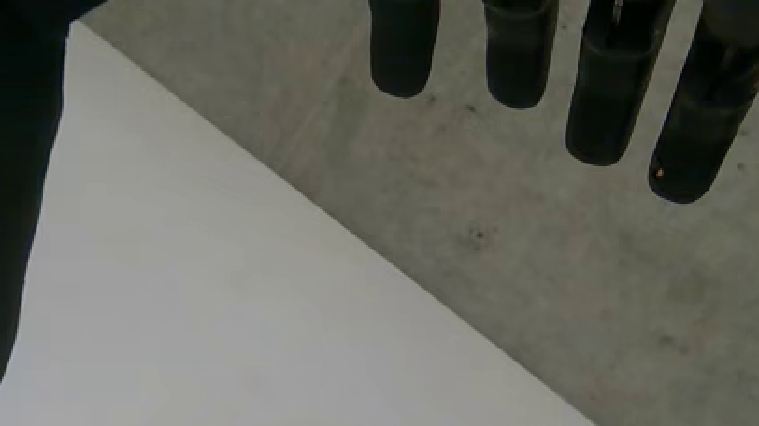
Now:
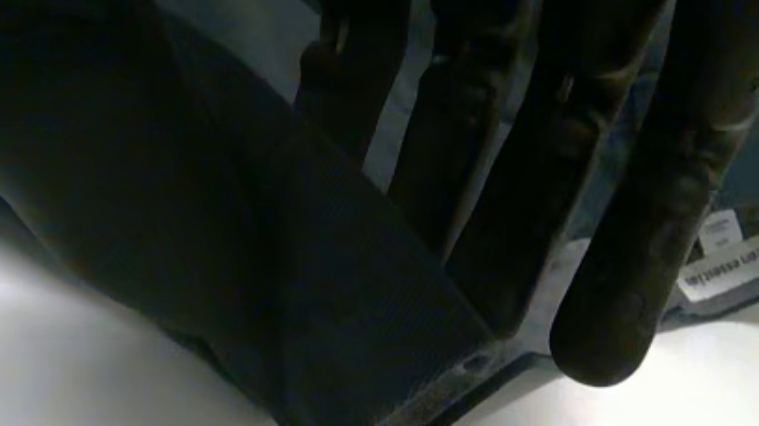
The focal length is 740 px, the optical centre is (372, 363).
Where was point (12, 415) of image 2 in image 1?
out of view
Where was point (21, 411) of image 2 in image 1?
out of view
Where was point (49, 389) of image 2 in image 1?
out of view
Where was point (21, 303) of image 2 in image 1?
out of view
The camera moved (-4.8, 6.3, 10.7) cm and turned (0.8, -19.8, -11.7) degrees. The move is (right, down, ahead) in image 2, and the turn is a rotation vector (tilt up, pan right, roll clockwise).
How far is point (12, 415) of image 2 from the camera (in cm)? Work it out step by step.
Same point in image 1: out of view, so can't triangulate
Depth by eye ≈ 11.6 cm
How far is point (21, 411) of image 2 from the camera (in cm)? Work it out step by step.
Same point in image 1: out of view, so can't triangulate
Depth by eye ≈ 11.7 cm
